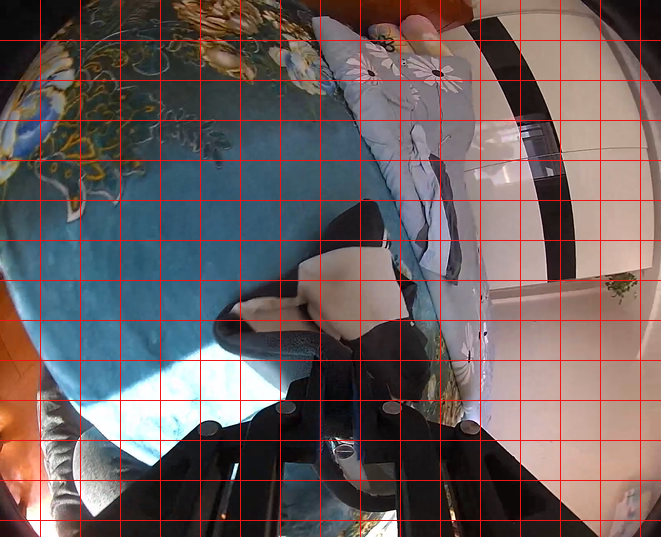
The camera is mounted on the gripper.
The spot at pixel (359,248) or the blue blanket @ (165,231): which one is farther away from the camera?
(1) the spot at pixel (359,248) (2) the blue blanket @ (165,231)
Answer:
1
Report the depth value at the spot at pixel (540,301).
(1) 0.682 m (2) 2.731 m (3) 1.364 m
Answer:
2
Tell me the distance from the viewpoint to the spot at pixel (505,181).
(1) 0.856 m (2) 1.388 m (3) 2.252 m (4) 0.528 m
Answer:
2
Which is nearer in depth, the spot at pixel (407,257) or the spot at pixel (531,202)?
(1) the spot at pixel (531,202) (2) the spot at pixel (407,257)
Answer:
2
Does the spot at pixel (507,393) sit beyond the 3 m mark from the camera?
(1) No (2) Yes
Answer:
1
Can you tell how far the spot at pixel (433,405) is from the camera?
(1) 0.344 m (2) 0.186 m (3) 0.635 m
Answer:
3
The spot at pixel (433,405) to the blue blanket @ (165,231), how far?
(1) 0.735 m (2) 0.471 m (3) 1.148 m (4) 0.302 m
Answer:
1
